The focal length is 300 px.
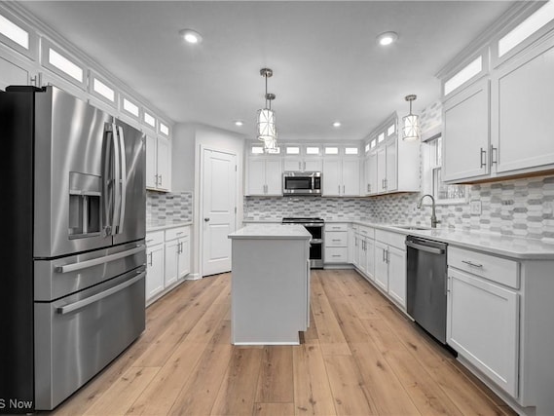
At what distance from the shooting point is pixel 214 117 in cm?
442

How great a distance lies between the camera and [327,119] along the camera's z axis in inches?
172

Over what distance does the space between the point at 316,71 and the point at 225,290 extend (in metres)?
2.90

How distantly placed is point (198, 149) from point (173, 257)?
177 cm

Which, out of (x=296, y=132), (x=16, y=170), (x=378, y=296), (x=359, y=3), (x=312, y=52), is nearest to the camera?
(x=16, y=170)

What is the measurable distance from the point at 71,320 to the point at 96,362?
0.40 metres

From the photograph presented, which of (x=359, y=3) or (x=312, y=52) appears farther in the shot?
(x=312, y=52)

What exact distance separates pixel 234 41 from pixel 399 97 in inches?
83.0

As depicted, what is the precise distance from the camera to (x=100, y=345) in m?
1.97

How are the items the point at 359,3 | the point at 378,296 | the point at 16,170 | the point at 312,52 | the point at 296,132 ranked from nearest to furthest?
the point at 16,170
the point at 359,3
the point at 312,52
the point at 378,296
the point at 296,132

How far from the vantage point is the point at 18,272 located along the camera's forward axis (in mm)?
1607

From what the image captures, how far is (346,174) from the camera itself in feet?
18.2

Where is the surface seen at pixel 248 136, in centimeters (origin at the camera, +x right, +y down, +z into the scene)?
(-51, -131, 546)

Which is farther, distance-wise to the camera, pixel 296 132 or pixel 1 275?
pixel 296 132

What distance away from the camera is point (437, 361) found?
6.84 ft

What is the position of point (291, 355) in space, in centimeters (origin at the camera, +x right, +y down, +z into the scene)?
(11, 110, 222)

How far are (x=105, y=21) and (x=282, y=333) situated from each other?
2.70 m

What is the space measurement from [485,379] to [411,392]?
49cm

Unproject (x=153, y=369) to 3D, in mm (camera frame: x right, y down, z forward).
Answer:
(-840, 1103, 2058)

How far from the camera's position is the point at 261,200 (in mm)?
5824

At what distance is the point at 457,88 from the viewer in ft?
8.16

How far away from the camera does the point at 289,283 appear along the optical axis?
240 centimetres

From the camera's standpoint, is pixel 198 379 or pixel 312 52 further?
pixel 312 52
